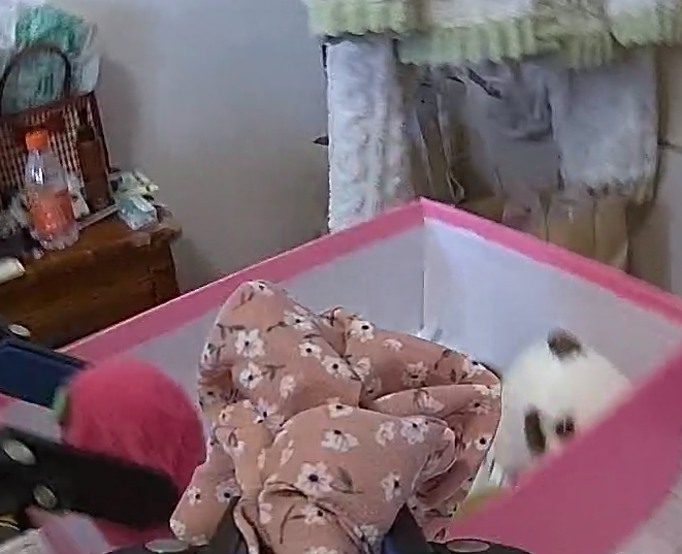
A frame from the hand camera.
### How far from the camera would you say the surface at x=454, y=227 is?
About 46 centimeters from the camera.

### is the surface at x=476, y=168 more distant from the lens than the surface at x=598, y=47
Yep.

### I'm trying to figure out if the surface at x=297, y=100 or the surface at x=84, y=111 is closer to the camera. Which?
The surface at x=84, y=111 is closest.

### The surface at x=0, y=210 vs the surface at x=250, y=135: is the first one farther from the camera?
Nope.

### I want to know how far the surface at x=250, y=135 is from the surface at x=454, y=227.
Looks like 118 centimeters.

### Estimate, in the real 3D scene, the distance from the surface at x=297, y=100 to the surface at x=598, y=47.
Around 73 centimeters.

